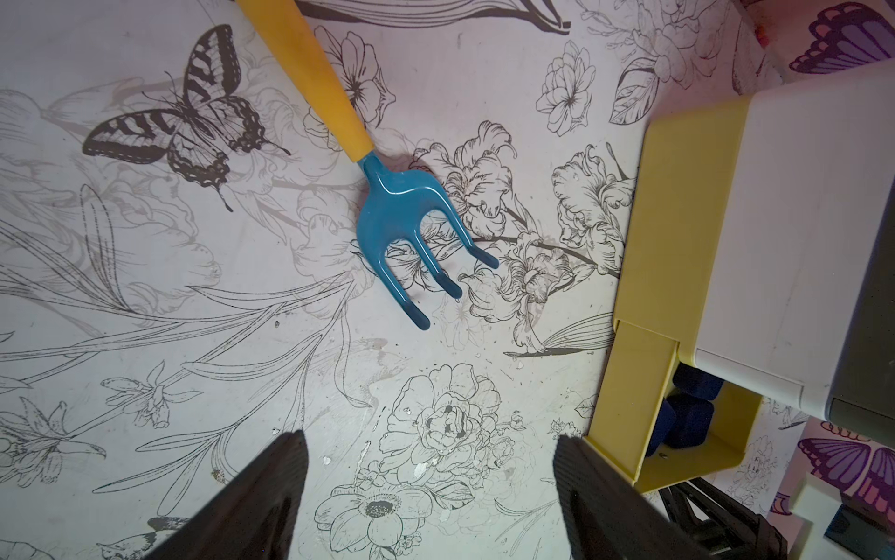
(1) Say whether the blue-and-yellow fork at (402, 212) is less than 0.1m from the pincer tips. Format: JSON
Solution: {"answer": false}
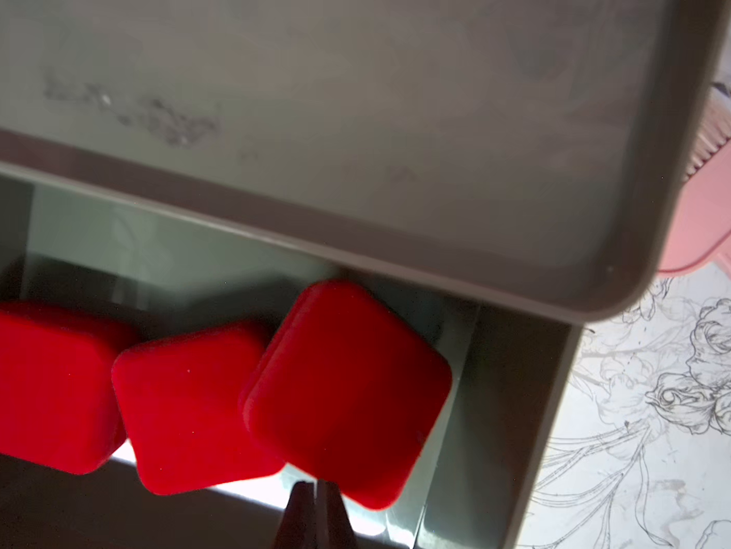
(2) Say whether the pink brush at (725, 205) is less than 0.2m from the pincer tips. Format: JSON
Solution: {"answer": false}
